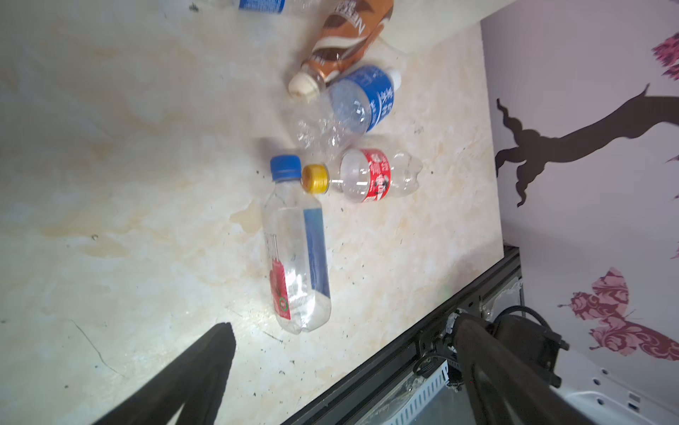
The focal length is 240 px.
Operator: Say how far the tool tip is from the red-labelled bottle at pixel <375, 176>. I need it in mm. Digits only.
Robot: 193
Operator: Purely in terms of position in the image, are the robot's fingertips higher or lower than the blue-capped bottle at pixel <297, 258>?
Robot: lower
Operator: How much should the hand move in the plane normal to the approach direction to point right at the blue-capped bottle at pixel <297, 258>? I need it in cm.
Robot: 4.1 to the left, then 5.7 down
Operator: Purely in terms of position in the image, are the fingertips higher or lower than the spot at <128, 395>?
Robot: higher
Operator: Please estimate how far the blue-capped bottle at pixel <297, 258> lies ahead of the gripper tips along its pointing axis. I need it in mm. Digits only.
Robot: 118
